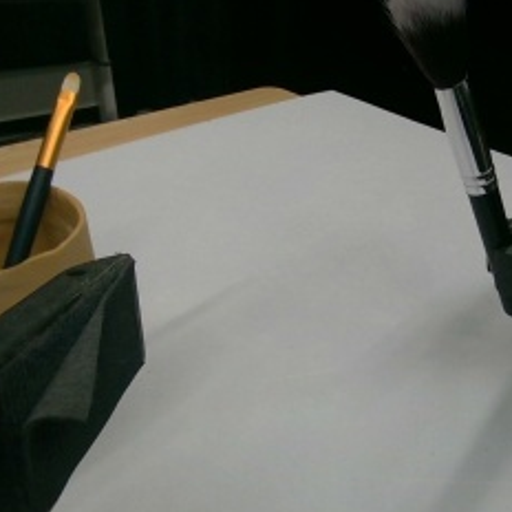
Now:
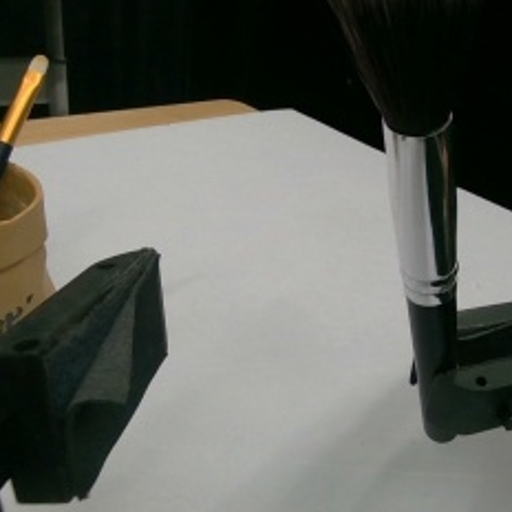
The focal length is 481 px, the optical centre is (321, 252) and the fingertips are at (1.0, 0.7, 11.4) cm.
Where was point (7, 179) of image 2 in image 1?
[52, 204]
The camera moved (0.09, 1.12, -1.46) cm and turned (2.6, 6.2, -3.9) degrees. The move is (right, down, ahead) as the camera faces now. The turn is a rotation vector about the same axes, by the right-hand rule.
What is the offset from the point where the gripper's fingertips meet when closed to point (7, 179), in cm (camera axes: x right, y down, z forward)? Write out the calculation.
In image 1: (52, 204)
Lens distortion: small
Without the rotation = (52, 204) rotated by (-2.6, -6.2, 3.9) degrees = (-16, 202)
Parallax in x = -16 - 7 = -23 px
Pixels from centre = -16 - 321 = -337 px
Depth = (focal length × move right - pixels from centre × move ahead) / parallax = (481 × 0.09 - (-337) × (-1.46)) / (-23) = (43.29 - 492.02) / (-23) = -448.73 / (-23) = 19.5 cm
Right of the camera = (x - centre x) × depth / focal length = (7 - 321) × 19.5 / 481 = -12.7 cm
Down from the camera = (y - centre y) × depth / focal length = (179 - 252) × 19.5 / 481 = -3.0 cm
From the fingertips = (right, down, depth) - fingertips = (-12.7, -3.0, 19.5) - (1.0, 0.7, 11.4) = (-13.7, -3.7, 8.1) cm
Between the fingers? no
